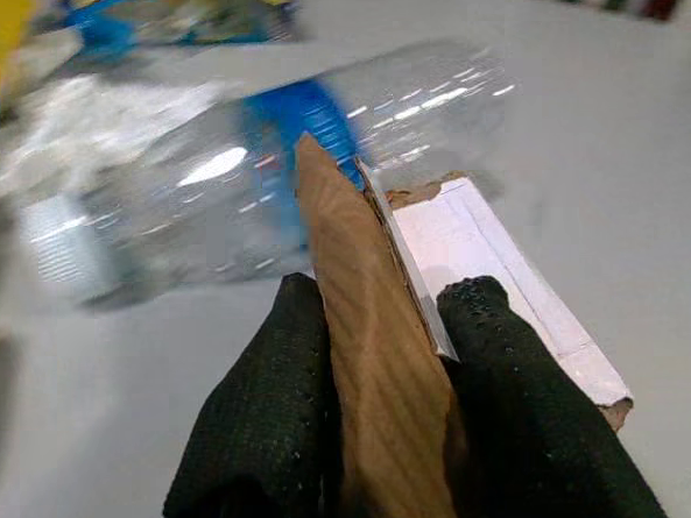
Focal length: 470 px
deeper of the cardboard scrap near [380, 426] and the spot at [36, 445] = the spot at [36, 445]
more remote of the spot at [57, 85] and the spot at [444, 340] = the spot at [57, 85]
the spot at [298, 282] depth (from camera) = 94 mm
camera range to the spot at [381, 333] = 66 mm
